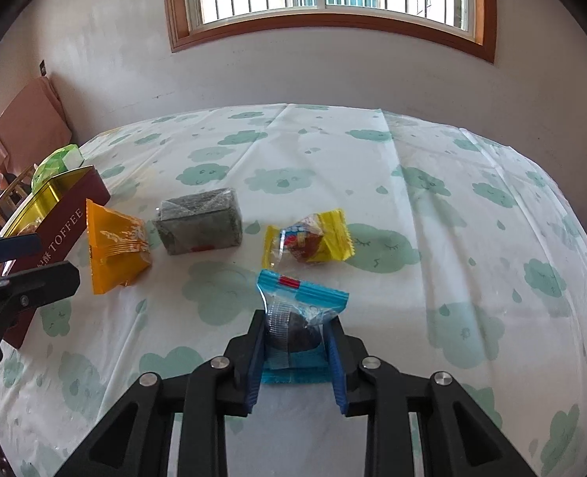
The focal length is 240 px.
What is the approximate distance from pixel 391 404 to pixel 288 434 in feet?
0.211

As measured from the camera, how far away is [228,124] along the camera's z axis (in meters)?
0.365

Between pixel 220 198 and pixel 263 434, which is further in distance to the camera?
pixel 220 198

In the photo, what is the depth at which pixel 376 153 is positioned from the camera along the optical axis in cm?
26.4

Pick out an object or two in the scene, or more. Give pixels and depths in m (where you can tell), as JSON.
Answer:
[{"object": "wood-framed window", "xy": [330, 4]}, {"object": "blue-wrapped snack", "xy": [302, 295], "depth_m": 0.108}]

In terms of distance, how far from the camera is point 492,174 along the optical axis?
0.244m

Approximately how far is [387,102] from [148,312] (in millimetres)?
1119

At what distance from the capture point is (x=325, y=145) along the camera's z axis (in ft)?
0.923

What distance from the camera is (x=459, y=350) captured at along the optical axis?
0.348 ft

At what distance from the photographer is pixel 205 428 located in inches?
1.75

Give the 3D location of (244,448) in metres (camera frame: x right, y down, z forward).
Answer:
(-0.024, 0.100, 0.081)

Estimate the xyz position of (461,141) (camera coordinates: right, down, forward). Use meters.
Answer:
(0.286, -0.171, 0.316)

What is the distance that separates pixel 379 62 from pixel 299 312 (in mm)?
1084

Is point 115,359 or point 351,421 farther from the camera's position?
point 115,359

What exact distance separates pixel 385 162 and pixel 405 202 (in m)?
0.076

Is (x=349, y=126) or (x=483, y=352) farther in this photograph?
(x=349, y=126)

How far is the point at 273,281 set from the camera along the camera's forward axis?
11.1cm

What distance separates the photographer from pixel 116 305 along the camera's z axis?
139 mm
